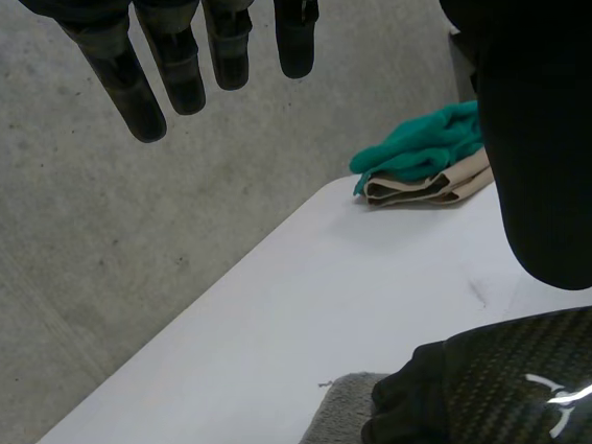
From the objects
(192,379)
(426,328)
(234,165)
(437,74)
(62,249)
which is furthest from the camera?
(437,74)

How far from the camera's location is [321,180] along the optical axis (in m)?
1.016

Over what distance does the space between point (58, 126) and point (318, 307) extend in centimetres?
47.2

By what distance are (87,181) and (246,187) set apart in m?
0.308

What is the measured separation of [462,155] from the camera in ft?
1.960

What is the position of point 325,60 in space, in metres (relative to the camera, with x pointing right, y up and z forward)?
(0.076, 0.419, 1.065)

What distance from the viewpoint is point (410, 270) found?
0.503 metres

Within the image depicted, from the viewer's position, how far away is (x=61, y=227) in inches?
24.25

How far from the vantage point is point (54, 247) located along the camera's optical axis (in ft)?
1.996

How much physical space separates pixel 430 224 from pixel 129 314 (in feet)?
1.627

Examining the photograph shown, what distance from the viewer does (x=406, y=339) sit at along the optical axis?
398mm

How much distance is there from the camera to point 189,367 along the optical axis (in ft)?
1.798

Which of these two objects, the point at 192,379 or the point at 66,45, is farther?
the point at 66,45

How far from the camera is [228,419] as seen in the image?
0.417 metres

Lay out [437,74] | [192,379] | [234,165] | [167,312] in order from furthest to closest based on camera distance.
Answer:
[437,74] → [234,165] → [167,312] → [192,379]

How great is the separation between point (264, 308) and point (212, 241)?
0.809 feet

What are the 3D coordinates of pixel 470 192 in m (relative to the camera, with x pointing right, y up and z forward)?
(0.251, 0.042, 0.583)

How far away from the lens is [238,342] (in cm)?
54.4

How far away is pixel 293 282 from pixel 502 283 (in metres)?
0.303

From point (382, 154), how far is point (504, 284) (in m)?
0.315

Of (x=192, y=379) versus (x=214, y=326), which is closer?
(x=192, y=379)

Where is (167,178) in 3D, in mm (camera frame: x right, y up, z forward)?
(-228, 78, 739)

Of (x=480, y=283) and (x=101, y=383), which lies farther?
(x=101, y=383)
